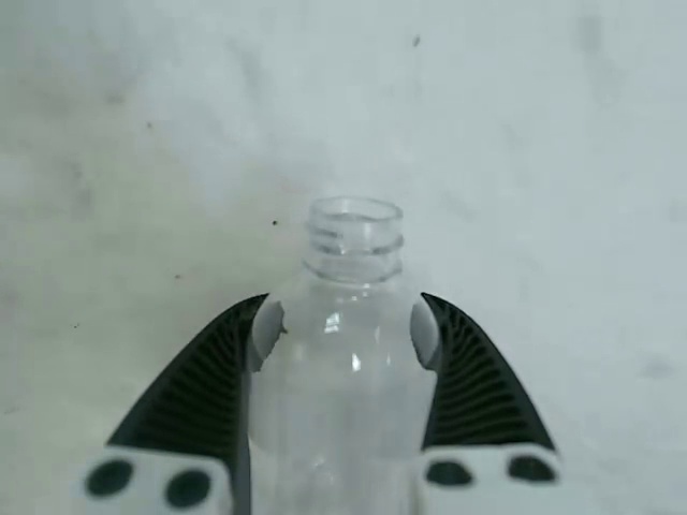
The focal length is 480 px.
Point 290,304 and point 243,351 differ in depth, and the closer of them is point 243,351.
Point 661,268 and point 551,452 differ in depth, and the closer of them is point 551,452.
The camera's distance to point 369,108 comes out to 12.3 cm.
